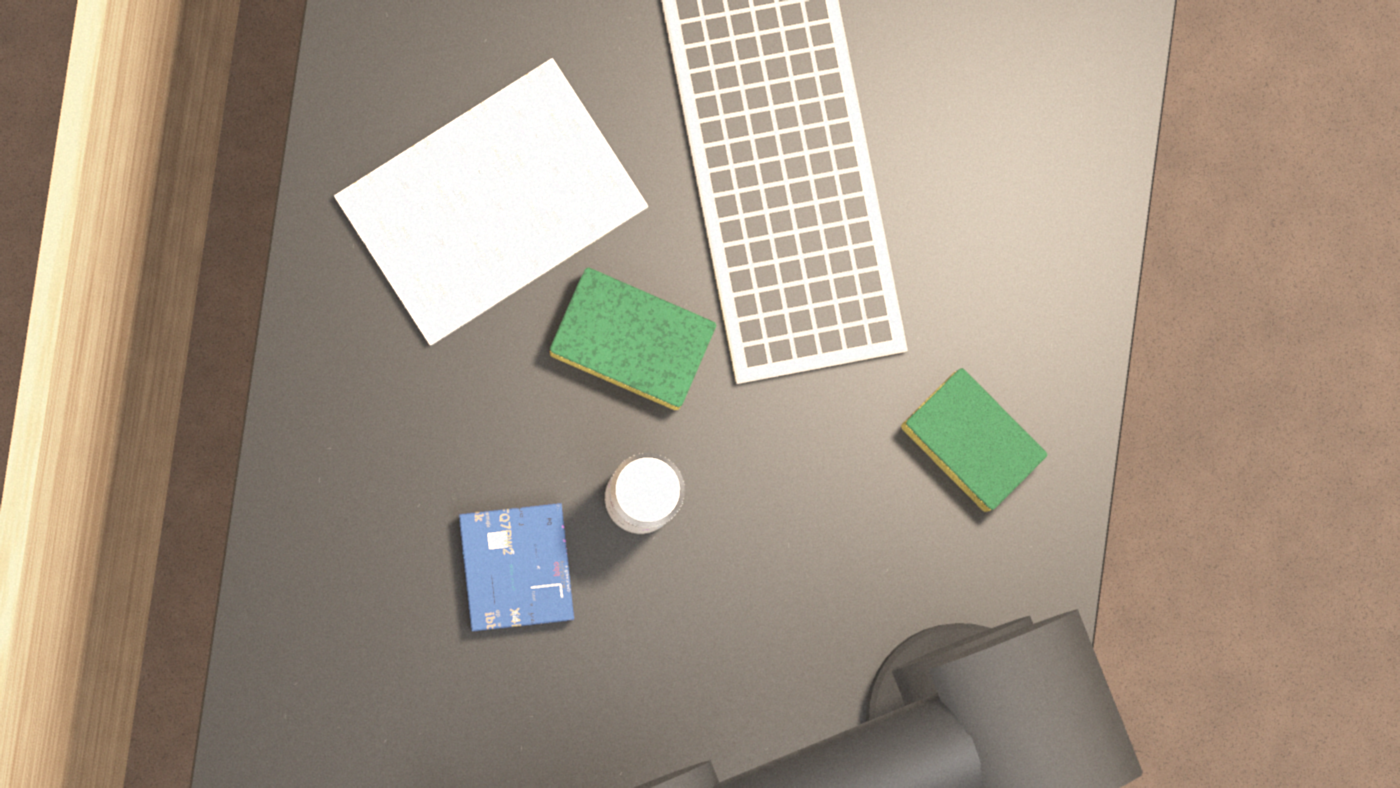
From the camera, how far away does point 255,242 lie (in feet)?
12.087

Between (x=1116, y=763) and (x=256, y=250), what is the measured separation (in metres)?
1.479

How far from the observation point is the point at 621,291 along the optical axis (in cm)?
283.5

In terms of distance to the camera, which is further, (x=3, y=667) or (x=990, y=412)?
(x=990, y=412)

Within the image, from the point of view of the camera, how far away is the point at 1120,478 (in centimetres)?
371.3

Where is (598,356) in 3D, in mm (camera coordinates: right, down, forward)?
(-75, -28, 2831)

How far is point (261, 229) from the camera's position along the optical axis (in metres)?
3.685

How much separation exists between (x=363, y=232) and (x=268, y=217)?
85.0 centimetres

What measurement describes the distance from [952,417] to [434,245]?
40.6 centimetres

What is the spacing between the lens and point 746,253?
9.395ft

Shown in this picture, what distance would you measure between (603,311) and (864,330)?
7.76 inches

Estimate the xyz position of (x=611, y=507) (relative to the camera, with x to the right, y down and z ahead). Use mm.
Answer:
(-64, 82, 2775)

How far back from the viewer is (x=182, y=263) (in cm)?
349.5

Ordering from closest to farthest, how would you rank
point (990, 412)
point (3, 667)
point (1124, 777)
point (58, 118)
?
point (1124, 777) < point (3, 667) < point (990, 412) < point (58, 118)

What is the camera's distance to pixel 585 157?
2.867 metres

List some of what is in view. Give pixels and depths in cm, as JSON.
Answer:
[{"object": "box", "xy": [516, 567], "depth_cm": 282.9}, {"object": "keyboard", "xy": [784, 184], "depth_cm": 286.9}]

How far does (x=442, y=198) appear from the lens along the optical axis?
9.380 ft

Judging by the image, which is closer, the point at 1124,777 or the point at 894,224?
the point at 1124,777
